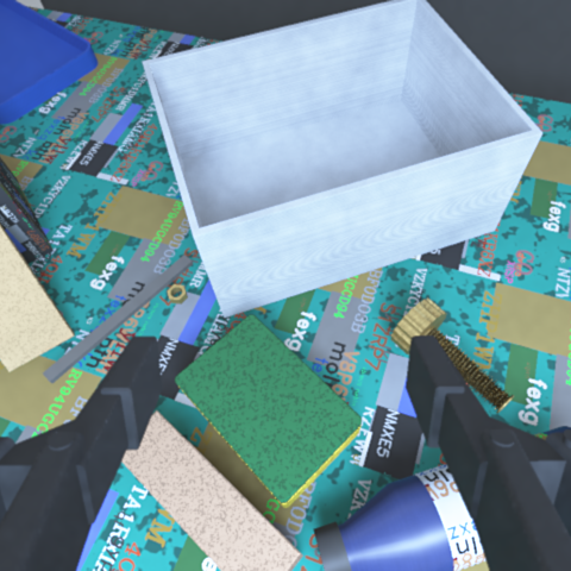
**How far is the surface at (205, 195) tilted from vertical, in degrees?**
90 degrees.

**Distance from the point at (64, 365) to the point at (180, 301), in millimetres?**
91 millimeters.

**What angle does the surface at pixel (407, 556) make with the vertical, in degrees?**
53 degrees.

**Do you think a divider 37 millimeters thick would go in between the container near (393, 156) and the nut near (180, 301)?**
No.

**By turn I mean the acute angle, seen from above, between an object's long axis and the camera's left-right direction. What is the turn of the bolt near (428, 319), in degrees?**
50 degrees.

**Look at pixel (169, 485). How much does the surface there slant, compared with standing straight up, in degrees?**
90 degrees.

